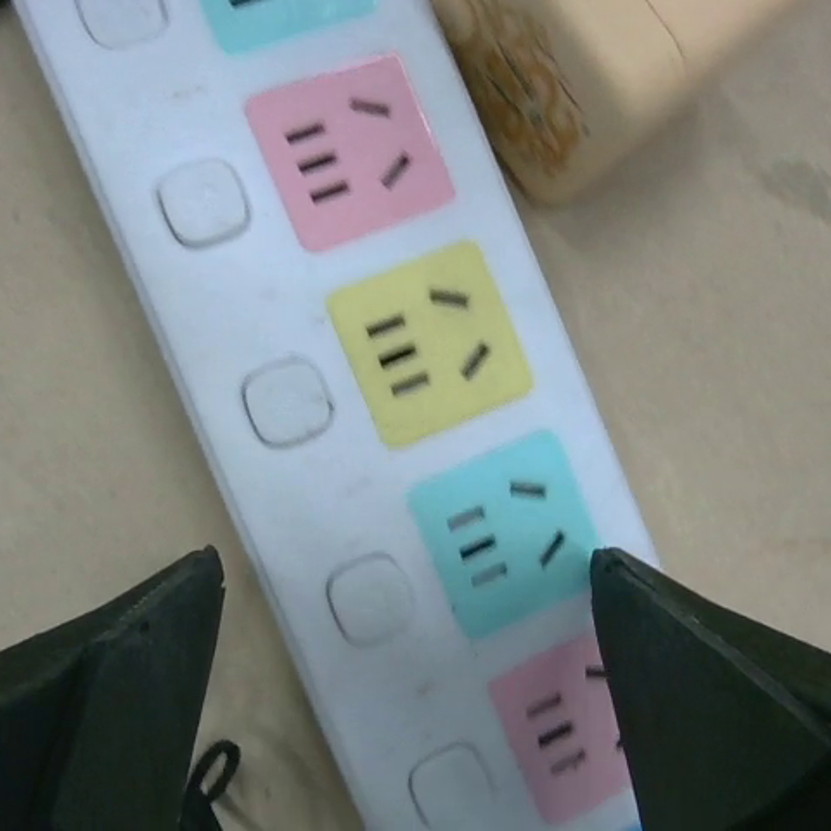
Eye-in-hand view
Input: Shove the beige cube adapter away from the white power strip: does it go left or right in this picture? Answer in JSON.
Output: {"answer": "right"}
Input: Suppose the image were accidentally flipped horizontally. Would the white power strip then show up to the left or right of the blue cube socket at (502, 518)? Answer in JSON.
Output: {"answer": "right"}
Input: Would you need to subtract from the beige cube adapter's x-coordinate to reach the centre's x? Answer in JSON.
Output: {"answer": "yes"}
